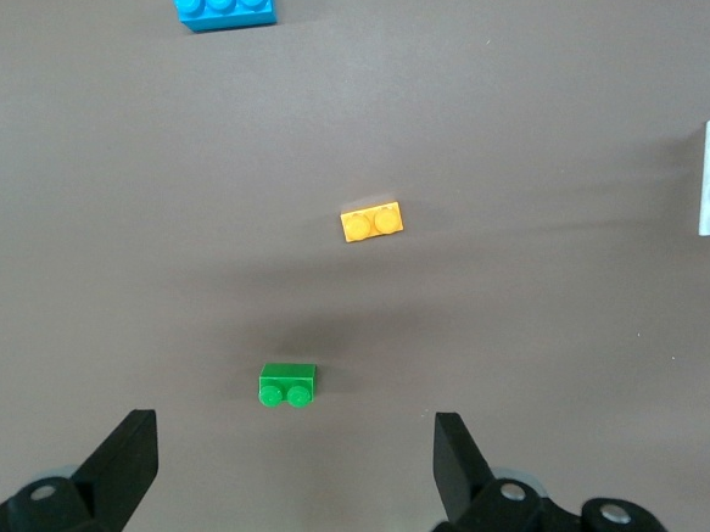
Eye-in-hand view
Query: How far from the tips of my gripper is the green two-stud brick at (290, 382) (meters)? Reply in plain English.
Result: The separation between the fingertips and the green two-stud brick at (290, 382) measures 0.385 m.
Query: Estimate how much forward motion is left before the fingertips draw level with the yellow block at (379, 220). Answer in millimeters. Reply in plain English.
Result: The approach depth from the fingertips to the yellow block at (379, 220) is about 332 mm.
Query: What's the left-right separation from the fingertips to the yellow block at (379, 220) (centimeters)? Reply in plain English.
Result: Taken left-right from the claw, the yellow block at (379, 220) is located 6.3 cm right.
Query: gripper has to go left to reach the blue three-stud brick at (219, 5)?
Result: Yep
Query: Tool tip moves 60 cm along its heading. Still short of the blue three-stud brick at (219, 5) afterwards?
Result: Nope
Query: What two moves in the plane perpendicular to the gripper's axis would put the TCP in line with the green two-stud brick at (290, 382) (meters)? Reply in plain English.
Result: The in-plane displacement from the gripper axis to the green two-stud brick at (290, 382) amounts to 0.033 m left and 0.127 m down.
